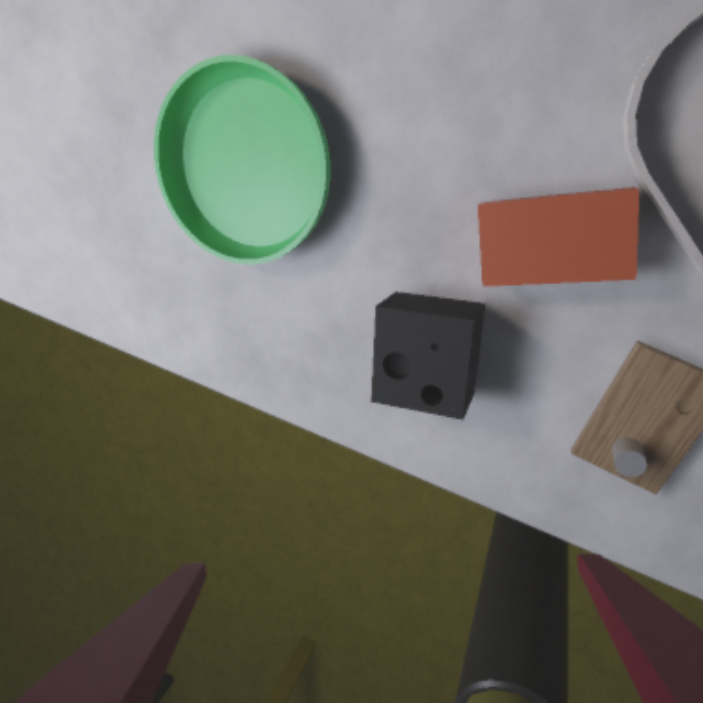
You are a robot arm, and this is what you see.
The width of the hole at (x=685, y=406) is 1.0 cm.
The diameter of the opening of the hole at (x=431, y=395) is 1.4 cm.
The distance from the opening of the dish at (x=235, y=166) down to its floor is 1.7 cm.
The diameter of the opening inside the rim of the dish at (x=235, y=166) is 11.9 cm.
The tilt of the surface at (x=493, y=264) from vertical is 90°.
